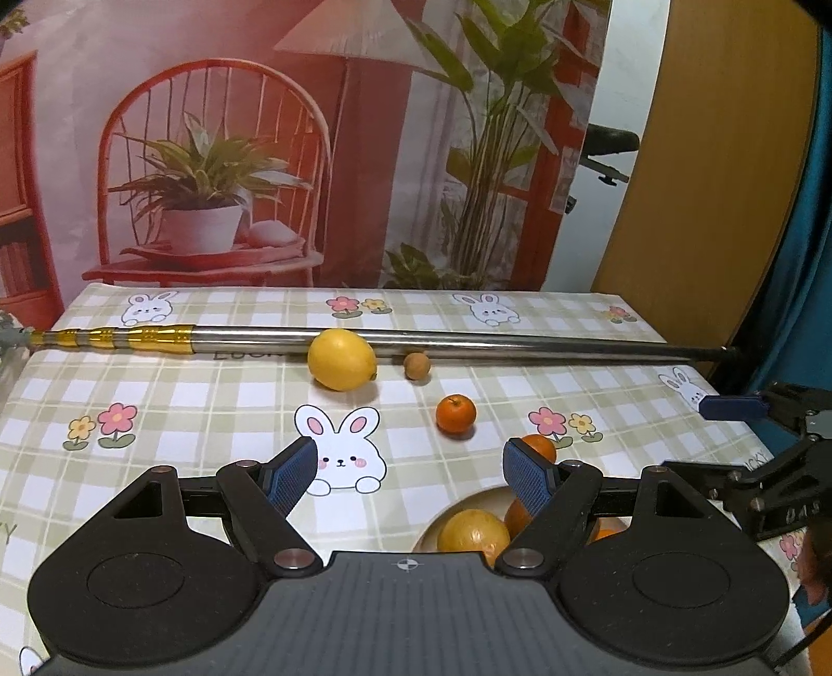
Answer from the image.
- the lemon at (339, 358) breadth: 6 cm
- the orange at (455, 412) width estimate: 3 cm
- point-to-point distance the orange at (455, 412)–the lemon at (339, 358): 11 cm
